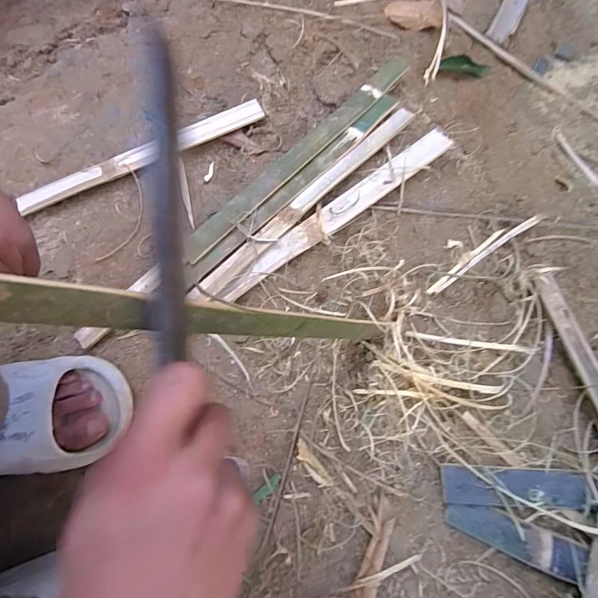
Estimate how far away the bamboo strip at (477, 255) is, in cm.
47.1
